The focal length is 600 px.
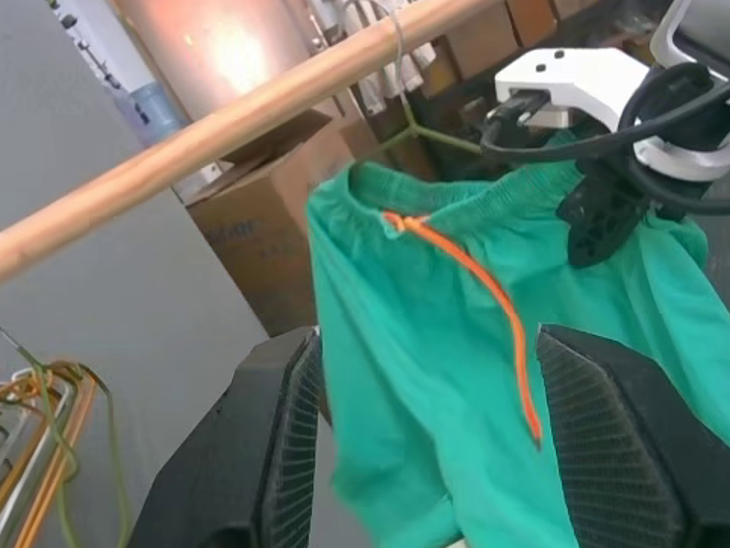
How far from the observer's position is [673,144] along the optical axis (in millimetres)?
269

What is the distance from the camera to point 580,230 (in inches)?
12.52

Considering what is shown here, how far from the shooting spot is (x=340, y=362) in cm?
37.7

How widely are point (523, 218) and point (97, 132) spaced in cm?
72.0

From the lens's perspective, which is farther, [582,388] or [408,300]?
[408,300]

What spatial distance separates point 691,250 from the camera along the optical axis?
32.4 centimetres

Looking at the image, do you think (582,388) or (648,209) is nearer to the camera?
(582,388)

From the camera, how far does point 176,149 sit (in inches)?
14.79

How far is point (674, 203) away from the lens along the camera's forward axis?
27.6cm

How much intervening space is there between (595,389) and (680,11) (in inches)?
10.08

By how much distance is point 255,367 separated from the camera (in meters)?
0.083

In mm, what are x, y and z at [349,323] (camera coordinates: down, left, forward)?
(31, 10, 372)

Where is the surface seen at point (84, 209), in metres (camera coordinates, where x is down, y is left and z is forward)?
(-0.041, 0.179, 0.385)

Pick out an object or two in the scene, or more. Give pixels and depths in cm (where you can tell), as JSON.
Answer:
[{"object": "thin olive-grey wire hanger", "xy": [414, 126]}, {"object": "orange string", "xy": [517, 335]}, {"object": "soft teal-green shorts", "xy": [411, 365], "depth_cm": 36.0}, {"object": "long light wooden rail", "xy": [199, 152], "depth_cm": 37.7}]

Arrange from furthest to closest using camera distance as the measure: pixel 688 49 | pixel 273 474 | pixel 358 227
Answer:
pixel 358 227 → pixel 688 49 → pixel 273 474

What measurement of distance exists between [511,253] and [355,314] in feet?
0.325

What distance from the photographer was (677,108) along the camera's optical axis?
25.7 centimetres

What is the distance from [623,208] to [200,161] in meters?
0.250
